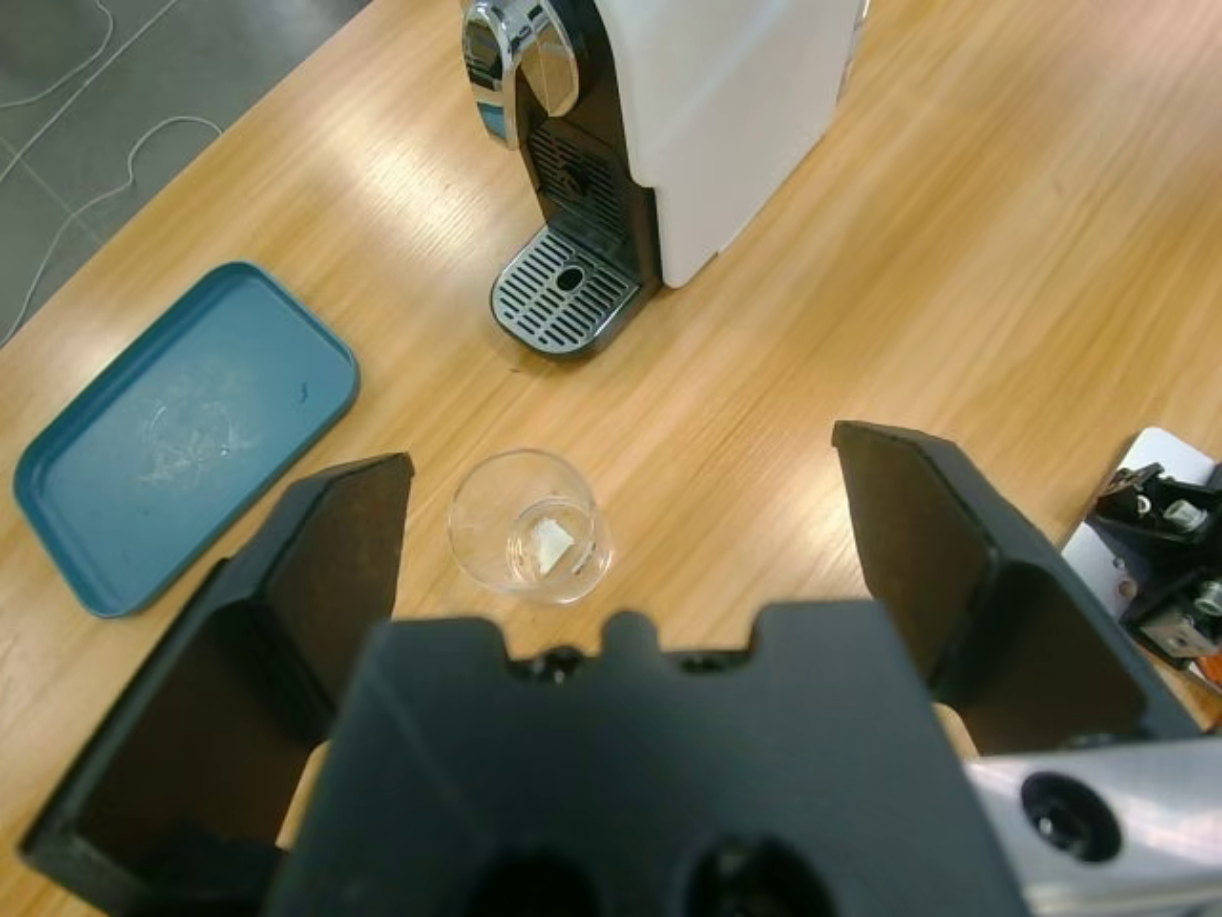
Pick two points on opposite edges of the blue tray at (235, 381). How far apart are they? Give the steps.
Actual span ≈ 24.1 cm
Edge pixels: (54, 557), (306, 311)
Span in pixels = √((306 − 54)² + (557 − 311)²) = 352 px
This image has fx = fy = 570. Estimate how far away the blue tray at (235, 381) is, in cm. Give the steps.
Distance from the camera = focal length × actual span ÷ span in pixels = 570 × 24.1 ÷ 352 = 39.0 cm
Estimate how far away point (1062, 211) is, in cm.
36.9
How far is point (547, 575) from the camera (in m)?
0.345
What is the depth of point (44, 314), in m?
0.449
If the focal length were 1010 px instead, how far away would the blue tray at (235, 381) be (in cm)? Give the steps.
Distance from the camera = focal length × actual span ÷ span in pixels = 1010 × 24.1 ÷ 352 = 69.2 cm
